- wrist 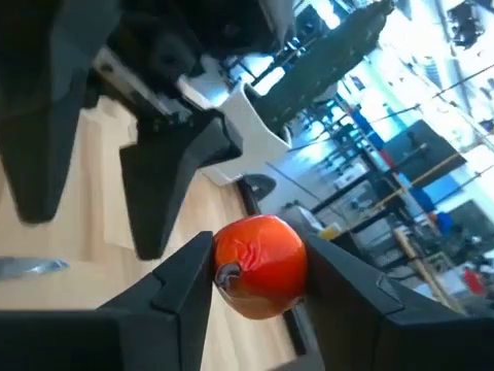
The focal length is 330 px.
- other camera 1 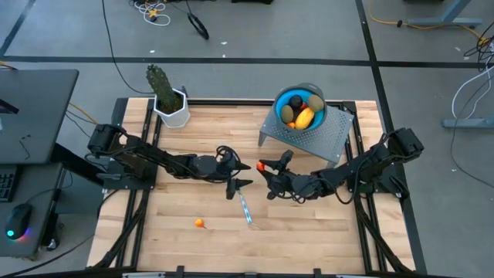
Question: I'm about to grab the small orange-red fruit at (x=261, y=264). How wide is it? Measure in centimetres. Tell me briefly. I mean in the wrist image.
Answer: 2.6 centimetres wide.

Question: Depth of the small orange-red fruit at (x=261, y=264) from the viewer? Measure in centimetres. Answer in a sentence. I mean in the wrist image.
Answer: It's about 8.7 centimetres away.

